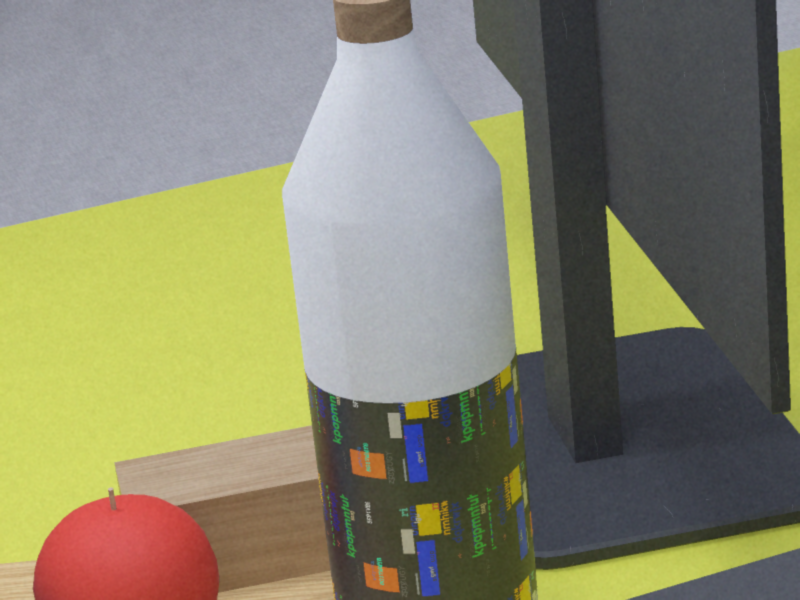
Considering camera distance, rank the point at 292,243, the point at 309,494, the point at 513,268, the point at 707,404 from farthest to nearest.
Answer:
the point at 513,268 > the point at 707,404 > the point at 309,494 > the point at 292,243

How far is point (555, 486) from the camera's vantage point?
1.168 m

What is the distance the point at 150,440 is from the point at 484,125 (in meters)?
0.493

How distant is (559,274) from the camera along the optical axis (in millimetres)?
1149

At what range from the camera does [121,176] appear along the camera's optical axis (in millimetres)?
3414

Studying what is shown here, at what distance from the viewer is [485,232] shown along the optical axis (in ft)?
3.044

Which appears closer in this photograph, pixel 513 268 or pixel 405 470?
pixel 405 470

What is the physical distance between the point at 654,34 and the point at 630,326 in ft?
1.225

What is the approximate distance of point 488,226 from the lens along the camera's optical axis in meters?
0.929

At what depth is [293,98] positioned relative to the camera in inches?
144.00

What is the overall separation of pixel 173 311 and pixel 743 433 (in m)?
0.398

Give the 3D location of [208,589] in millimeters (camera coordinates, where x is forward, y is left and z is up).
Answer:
(1045, 85, -128)

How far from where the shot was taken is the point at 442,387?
36.88 inches

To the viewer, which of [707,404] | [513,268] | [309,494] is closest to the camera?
[309,494]

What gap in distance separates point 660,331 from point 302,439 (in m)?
0.263

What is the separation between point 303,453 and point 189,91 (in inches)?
104.43

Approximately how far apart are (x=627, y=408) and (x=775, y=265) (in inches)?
13.51

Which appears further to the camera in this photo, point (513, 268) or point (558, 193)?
point (513, 268)

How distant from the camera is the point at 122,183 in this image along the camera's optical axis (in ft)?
11.114

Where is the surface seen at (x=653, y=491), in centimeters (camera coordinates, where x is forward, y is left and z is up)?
(115.3, -12.4, -9.4)

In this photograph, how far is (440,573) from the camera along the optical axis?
0.969 meters

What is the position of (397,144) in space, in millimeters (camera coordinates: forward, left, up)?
(908, 1, 60)

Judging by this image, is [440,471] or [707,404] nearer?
[440,471]
